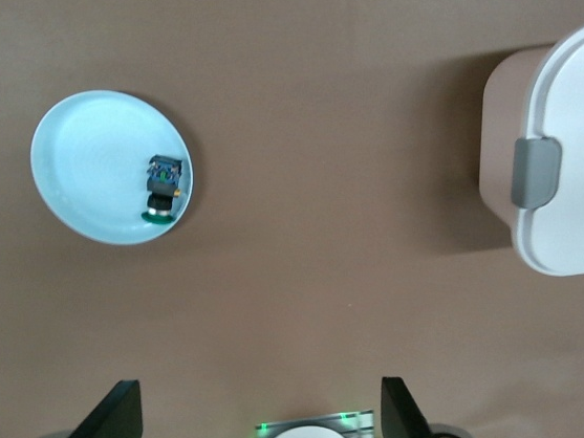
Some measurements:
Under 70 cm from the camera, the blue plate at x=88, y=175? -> yes
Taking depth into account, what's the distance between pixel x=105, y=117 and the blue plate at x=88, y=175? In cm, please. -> 7.5 cm
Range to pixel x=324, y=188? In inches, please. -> 20.5 in
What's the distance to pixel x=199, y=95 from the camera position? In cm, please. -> 47.1 cm
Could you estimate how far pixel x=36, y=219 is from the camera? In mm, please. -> 513 mm
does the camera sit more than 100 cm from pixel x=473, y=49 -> no
